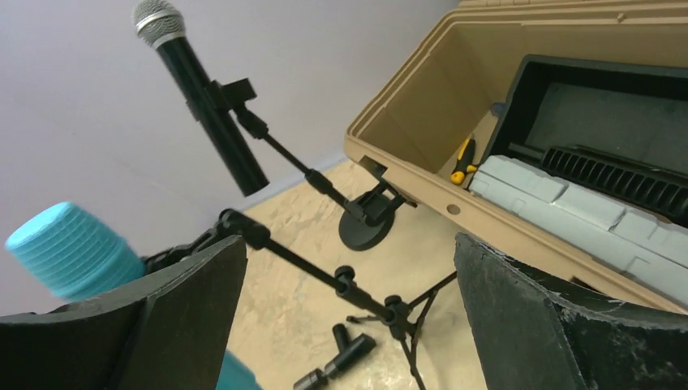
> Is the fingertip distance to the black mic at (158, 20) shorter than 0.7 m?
Yep
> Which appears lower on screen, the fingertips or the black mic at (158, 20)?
The fingertips
